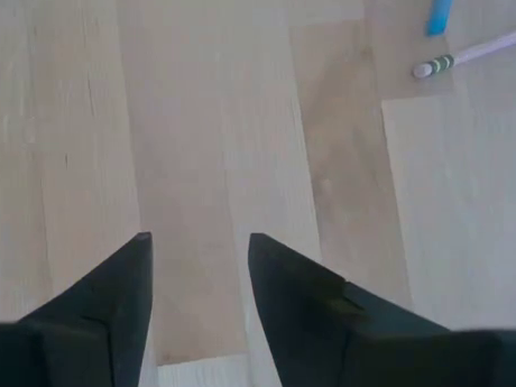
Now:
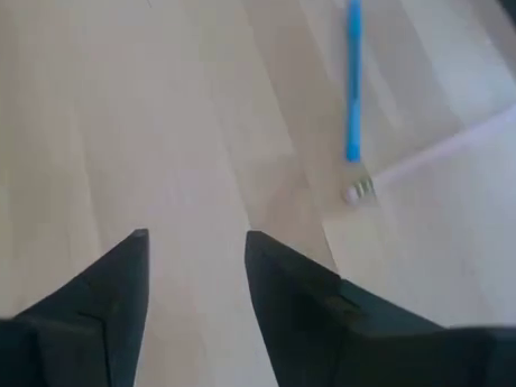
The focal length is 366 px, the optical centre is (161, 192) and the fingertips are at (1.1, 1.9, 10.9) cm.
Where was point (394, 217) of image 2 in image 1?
[467, 105]
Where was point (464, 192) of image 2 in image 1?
out of view
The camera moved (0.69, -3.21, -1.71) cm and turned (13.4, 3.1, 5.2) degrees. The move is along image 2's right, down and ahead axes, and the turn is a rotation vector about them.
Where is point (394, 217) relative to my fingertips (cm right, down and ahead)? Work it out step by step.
In image 1: (467, 105)
Lens distortion: small
Without the rotation = (467, 105) rotated by (-13.4, -3.1, -5.2) degrees = (421, 170)
Parallax in y = 170 - 217 = -47 px
Pixels from centre = 170 - 192 = -22 px
Depth = (focal length × move down - pixels from centre × move ahead) / parallax = (366 × (-3.21) - (-22) × (-1.71)) / (-47) = (-1174.86 - 37.62) / (-47) = -1212.48 / (-47) = 25.8 cm
Right of the camera = (x - centre x) × depth / focal length = (394 - 161) × 25.8 / 366 = 16.4 cm
Down from the camera = (y - centre y) × depth / focal length = (217 - 192) × 25.8 / 366 = 1.8 cm
From the fingertips = (right, down, depth) - fingertips = (16.4, 1.8, 25.8) - (1.1, 1.9, 10.9) = (15.3, -0.1, 14.9) cm
Between the fingers? no
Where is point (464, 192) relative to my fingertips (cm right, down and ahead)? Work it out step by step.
In image 1: out of view, so can't triangulate
Estimated depth ≈ 26.6 cm
Right of the camera ≈ 22.4 cm
Down from the camera ≈ 0.0 cm
From the fingertips = (right, down, depth) - fingertips = (22.4, 0.0, 26.6) - (1.1, 1.9, 10.9) = (21.3, -1.9, 15.7) cm
Between the fingers? no
